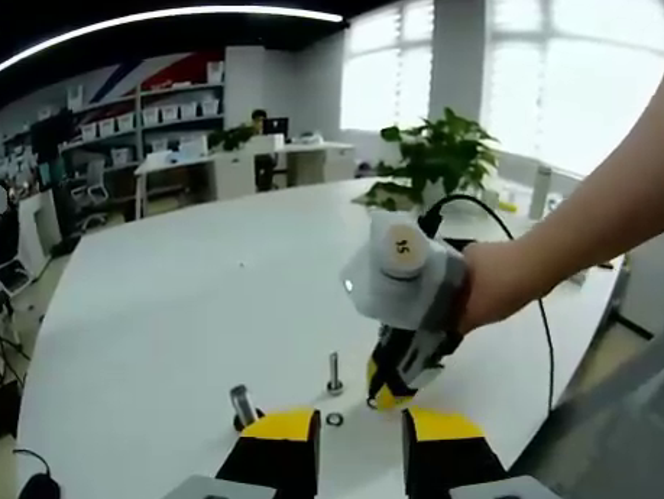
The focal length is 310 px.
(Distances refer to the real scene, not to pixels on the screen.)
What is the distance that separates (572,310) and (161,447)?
0.69 meters

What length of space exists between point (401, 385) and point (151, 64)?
19.588 ft

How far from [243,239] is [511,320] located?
62.6 centimetres

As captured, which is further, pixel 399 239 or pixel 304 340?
pixel 304 340

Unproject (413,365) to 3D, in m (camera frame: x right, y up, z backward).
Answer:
(0.066, -0.095, -0.235)

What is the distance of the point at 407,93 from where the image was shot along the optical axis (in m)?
3.20

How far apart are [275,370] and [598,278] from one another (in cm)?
78.1

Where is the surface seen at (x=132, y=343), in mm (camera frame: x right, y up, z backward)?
(-315, -137, -388)

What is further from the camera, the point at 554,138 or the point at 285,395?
the point at 554,138

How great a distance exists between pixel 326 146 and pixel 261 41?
332.3 centimetres

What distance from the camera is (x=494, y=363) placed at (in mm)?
352

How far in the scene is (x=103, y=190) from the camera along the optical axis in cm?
345.1

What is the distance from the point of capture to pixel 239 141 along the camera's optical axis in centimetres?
310.7

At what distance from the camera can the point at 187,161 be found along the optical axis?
269.7 cm

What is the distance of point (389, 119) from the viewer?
353.8 centimetres

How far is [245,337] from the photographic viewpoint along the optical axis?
417 millimetres

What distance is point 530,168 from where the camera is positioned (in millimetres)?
2036

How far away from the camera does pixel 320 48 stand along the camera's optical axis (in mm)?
4470

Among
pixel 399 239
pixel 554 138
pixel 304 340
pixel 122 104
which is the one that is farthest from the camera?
pixel 122 104

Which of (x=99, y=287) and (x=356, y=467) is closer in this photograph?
(x=356, y=467)

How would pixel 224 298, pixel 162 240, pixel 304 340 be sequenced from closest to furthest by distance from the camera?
pixel 304 340 → pixel 224 298 → pixel 162 240

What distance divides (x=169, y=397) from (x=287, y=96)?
5.95m

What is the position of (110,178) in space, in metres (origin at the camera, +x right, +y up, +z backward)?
(-3.656, 1.238, -3.989)
